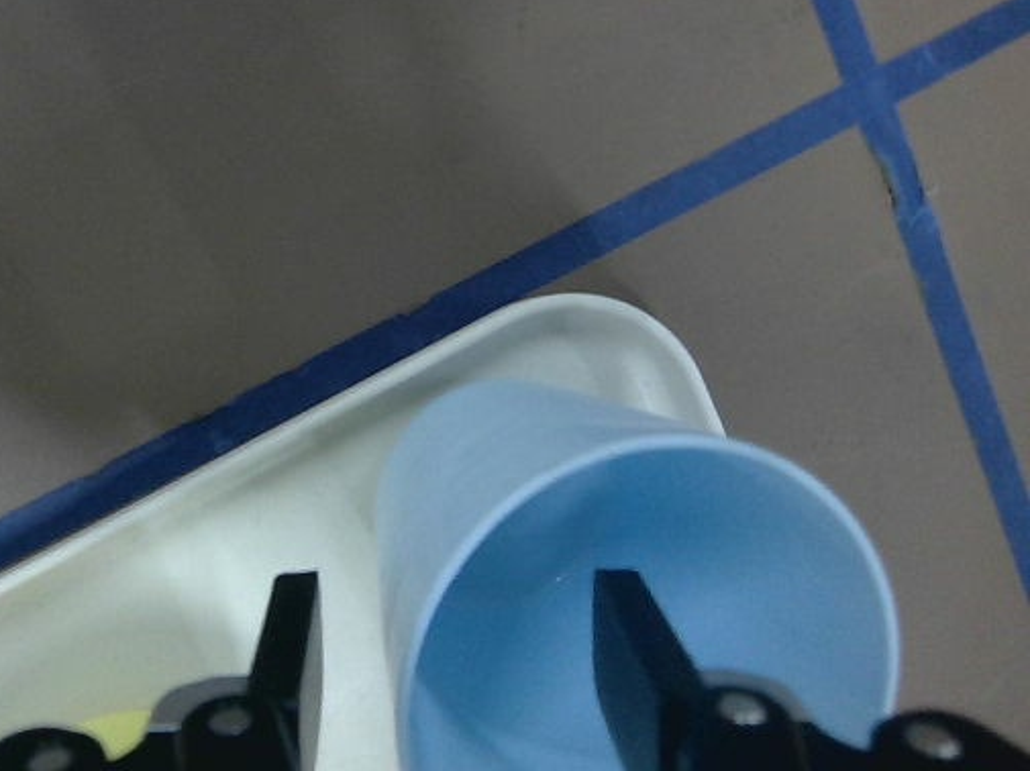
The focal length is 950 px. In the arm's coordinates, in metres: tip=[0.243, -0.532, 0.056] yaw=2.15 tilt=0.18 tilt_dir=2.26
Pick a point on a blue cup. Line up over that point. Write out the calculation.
Blue cup: at (521, 486)
Where the gripper would land: (397, 515)
Gap right in the picture ≈ 0.009 m
Gap up in the picture ≈ 0.026 m
Picture right, in the arm's axes = (cos(yaw), sin(yaw)) = (cos(2.15), sin(2.15)) = (-0.547, 0.837)
Picture up, in the arm's axes = (-sin(yaw), cos(yaw)) = (-0.837, -0.547)
Move = gap right × picture right + gap up × picture up = 0.009 × (-0.547, 0.837) + 0.026 × (-0.837, -0.547) = (-0.027, -0.007) m
Goal = tip + move = (0.243, -0.532) + (-0.027, -0.007) = (0.216, -0.539) m
Distance to move = √((-0.027)² + (-0.007)²) = 0.028 m
Already lined up (within 0.02 m)? 0.028 ≥ 0.02, so no
